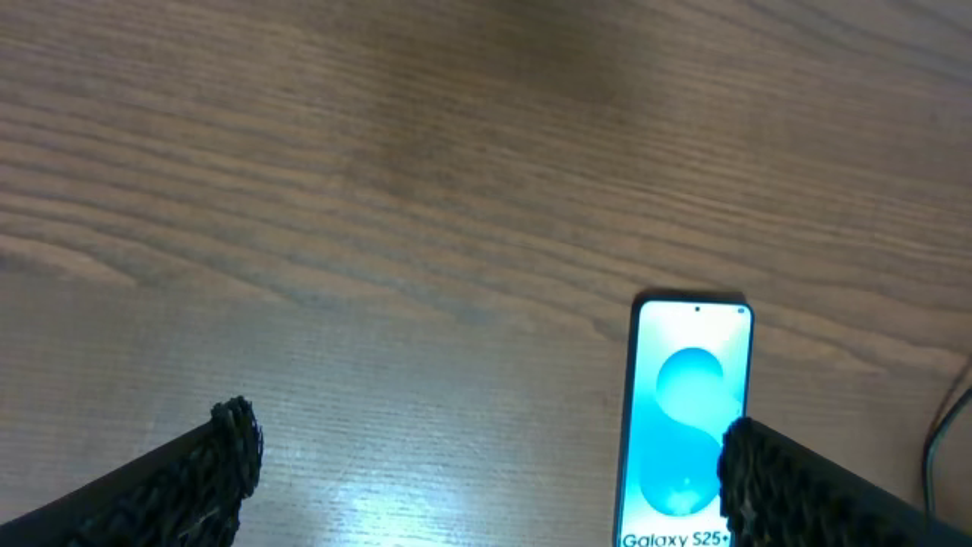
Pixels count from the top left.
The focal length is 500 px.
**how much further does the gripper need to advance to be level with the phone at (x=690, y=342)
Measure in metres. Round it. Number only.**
0.17

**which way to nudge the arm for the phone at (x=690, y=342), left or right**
right

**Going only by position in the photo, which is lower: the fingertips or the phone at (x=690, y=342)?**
the fingertips

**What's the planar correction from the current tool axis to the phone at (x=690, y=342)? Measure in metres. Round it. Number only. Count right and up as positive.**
[0.12, -0.09]

